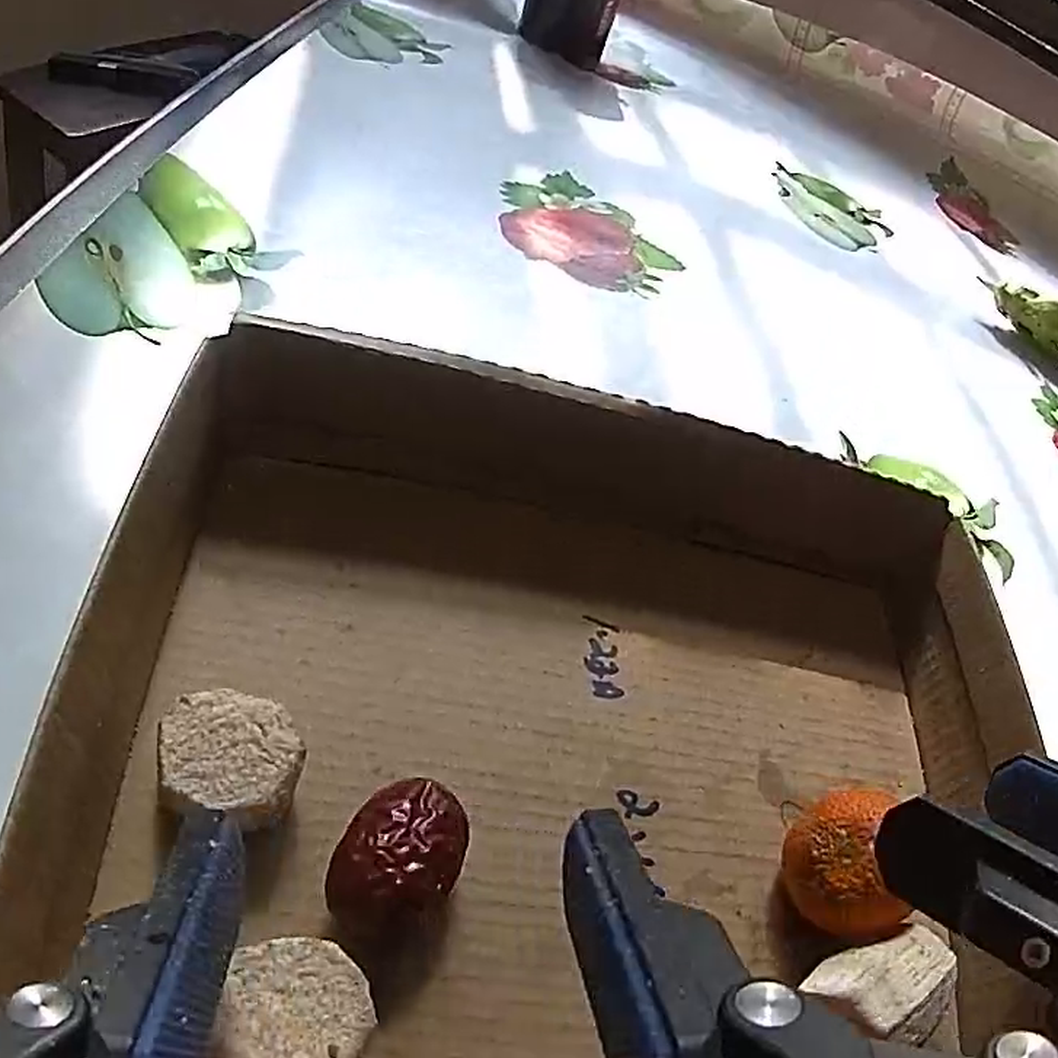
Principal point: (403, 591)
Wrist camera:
Q: With the camera at the origin and axes x right, y down, z forward, what are the coordinates of the wrinkled red date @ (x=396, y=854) in inches?
A: (-0.1, 1.7, 5.9)
